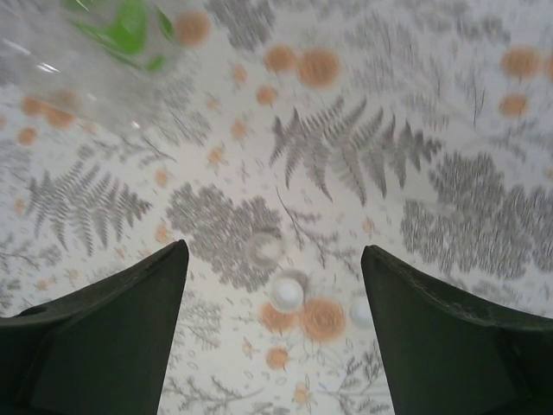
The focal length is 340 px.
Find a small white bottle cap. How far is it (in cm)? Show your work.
Pixel: (359, 311)
Edges: (361, 296), (361, 327)
Apparent span = 327 - 296 = 31 px
Real span ≈ 2.7 cm
Distance from the camera = focal length · real span / apparent span = 340 · 2.7 / 31 = 29.6 cm
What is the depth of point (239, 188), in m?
0.334
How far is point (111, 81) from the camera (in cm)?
37.5
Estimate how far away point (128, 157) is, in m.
0.362
